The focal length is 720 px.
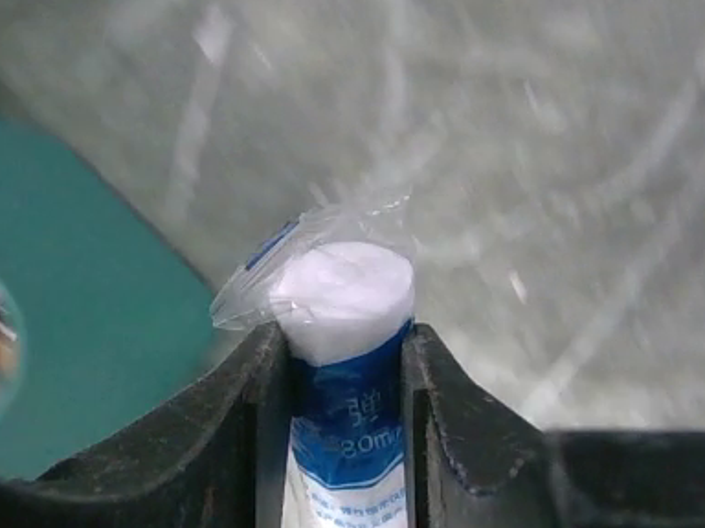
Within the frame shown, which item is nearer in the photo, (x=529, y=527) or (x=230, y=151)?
(x=529, y=527)

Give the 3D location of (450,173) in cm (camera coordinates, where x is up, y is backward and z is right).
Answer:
(3.7, -29.3, 4.0)

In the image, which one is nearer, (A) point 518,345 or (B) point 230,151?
(A) point 518,345

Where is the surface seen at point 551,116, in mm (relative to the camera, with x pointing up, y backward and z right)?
(58, -278, 78)

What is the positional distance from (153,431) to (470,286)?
21.2 centimetres

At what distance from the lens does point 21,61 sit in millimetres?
374

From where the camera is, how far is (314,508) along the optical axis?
160 millimetres

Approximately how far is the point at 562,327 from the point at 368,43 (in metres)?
0.14

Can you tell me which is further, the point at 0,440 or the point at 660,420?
the point at 660,420

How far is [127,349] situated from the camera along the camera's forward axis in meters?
0.26

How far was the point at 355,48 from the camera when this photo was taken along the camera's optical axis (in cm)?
30.8

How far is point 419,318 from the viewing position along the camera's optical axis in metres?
0.30

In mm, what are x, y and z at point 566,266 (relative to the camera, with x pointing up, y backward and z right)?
(-1, -276, 83)

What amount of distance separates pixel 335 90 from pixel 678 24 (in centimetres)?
13.9

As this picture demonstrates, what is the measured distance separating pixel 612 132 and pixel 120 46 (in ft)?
0.77

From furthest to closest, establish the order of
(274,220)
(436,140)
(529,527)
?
(274,220) > (436,140) > (529,527)

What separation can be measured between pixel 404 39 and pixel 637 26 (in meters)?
0.09

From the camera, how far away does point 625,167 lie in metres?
0.27

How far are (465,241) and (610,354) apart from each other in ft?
0.23

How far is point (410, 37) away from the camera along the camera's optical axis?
0.30 m

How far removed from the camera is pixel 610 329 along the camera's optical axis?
270 mm

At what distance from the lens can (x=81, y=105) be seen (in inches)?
14.13

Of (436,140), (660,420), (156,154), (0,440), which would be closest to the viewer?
(0,440)
